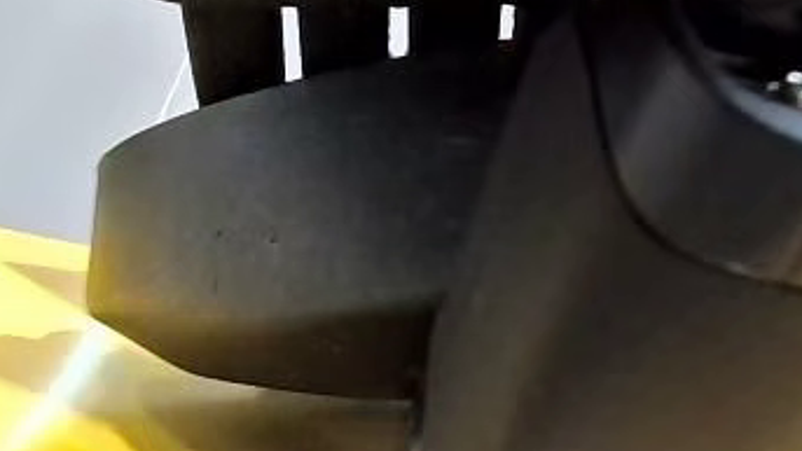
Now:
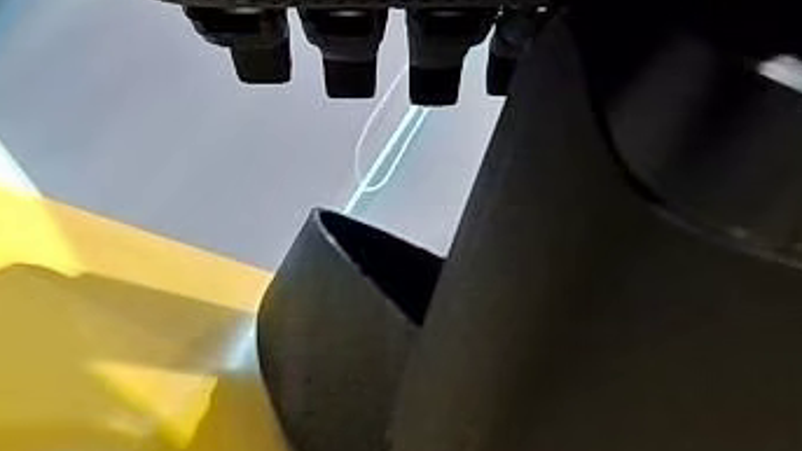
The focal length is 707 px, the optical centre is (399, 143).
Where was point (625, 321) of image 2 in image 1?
on the gripper
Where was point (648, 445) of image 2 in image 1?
on the gripper
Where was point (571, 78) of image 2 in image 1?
on the gripper
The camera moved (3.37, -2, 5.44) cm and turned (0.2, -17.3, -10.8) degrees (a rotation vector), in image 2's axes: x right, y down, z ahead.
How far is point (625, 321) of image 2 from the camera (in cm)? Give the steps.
Same point in image 1: it moves with the camera, so can't triangulate
Estimated depth ≈ 5.9 cm
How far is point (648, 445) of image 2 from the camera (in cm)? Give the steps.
Same point in image 1: it moves with the camera, so can't triangulate
Estimated depth ≈ 6.5 cm
